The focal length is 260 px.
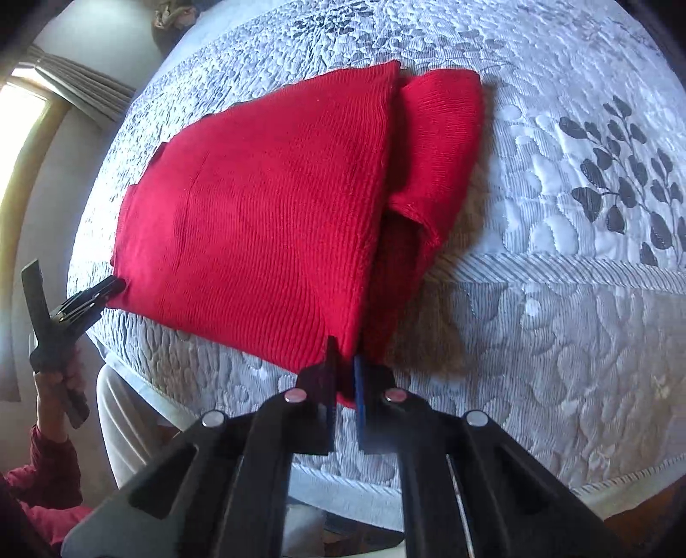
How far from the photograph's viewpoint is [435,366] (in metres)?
0.141

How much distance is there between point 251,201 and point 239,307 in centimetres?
8.3

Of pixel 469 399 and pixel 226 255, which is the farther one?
pixel 226 255

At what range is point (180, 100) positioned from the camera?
38.3 cm

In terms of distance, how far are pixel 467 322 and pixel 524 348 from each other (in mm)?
39

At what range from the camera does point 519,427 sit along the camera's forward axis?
0.365ft

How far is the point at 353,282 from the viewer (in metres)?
0.130

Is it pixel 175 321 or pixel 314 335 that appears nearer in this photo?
pixel 314 335

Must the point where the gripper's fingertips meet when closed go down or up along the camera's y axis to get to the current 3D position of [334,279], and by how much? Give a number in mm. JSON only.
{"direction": "up", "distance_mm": 38}

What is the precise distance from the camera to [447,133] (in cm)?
13.8

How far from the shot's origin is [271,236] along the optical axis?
17.7 centimetres

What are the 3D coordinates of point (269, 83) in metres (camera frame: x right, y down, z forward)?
(-0.102, -0.271, 0.275)

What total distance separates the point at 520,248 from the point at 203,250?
0.785ft

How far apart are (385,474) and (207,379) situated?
0.174 meters

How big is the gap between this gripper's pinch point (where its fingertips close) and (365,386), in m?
0.043

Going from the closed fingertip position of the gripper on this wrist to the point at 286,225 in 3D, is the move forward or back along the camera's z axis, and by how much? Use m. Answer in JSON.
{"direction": "forward", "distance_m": 0.042}

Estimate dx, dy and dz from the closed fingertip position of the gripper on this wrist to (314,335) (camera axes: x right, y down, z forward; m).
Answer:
(-0.018, -0.006, 0.021)

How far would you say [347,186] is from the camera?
14.6 cm

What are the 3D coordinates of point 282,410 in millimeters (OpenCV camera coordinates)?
(-19, 39, 71)

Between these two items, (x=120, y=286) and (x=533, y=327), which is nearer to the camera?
(x=533, y=327)

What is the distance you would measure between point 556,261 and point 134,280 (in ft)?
1.347

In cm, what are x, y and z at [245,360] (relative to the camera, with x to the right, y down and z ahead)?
(-7.8, 6.2, 19.2)

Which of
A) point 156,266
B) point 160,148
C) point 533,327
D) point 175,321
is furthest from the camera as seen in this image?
point 160,148

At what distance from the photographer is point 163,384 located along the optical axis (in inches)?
9.38

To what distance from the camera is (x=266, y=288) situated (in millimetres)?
172

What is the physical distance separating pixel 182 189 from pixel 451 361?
30.0 cm

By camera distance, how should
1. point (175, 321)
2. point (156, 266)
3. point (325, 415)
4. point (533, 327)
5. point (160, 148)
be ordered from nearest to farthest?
point (325, 415), point (533, 327), point (175, 321), point (156, 266), point (160, 148)
